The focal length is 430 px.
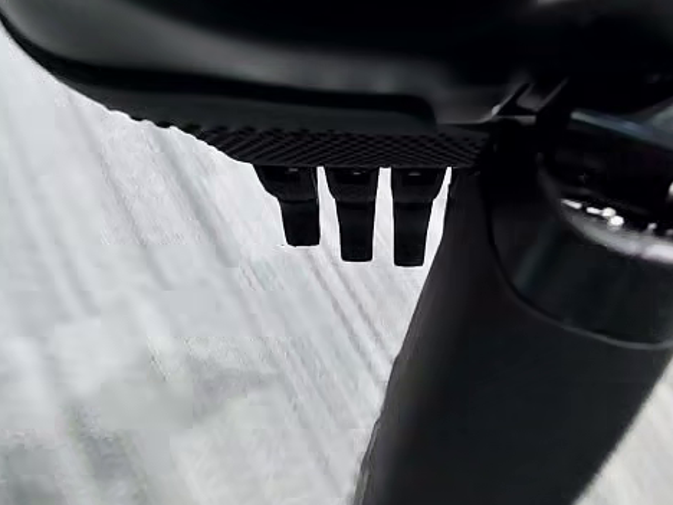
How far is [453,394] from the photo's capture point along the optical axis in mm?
65

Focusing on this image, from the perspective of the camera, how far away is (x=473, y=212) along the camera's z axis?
0.196 feet

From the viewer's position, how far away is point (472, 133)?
0.202 ft

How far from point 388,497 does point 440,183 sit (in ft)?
0.24

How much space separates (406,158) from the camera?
0.08 meters

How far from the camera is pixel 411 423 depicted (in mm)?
75

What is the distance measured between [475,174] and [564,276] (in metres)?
0.02

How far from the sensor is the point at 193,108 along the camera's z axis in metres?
0.07

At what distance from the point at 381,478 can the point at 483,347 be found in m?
0.04

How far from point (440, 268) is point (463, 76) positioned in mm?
29

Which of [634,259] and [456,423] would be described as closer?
[634,259]

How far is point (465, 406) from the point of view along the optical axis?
64 mm

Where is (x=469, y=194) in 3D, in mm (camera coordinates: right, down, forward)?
(20, -9, 62)

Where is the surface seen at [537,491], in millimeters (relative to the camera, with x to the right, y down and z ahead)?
(31, 37, 65)

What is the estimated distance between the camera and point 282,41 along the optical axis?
52 millimetres

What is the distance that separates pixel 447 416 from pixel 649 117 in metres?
0.05

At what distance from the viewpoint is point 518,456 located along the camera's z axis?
63mm

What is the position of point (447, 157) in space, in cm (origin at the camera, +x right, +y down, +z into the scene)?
(2.0, -1.7, 7.4)
